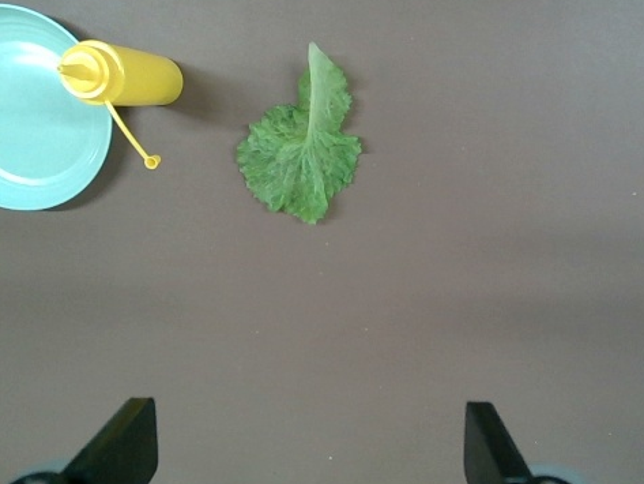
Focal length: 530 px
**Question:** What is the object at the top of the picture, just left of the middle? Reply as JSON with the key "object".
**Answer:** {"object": "lettuce leaf"}

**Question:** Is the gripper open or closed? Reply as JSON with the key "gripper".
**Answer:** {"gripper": "open"}

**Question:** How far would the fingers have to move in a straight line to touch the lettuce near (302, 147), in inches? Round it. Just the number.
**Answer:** 15

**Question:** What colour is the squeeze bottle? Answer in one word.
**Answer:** Yellow

